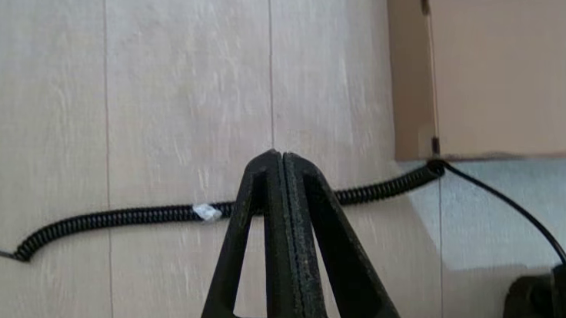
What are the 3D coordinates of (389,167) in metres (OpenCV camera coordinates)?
(0.128, 0.012, 0.651)

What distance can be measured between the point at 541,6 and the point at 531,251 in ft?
0.994

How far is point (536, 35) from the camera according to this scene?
66.6 cm

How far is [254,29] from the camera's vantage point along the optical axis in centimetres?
64.4

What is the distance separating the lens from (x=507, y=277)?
0.654m

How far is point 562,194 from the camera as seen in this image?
0.667 metres

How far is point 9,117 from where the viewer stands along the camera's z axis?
2.017 ft

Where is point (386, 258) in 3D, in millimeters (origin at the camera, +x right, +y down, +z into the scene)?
(124, 125, 642)

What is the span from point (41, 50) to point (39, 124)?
0.094 meters

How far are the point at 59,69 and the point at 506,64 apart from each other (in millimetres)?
555

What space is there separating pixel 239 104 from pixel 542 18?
1.274 feet

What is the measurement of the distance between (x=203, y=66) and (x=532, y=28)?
40.9 cm

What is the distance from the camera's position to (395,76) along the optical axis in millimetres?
634

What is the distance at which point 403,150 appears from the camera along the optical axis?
2.008 ft

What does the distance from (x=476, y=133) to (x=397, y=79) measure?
4.77 inches

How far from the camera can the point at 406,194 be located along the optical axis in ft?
2.128

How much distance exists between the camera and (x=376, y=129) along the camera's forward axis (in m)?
0.652

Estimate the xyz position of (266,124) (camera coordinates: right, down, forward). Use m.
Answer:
(-0.026, -0.042, 0.641)
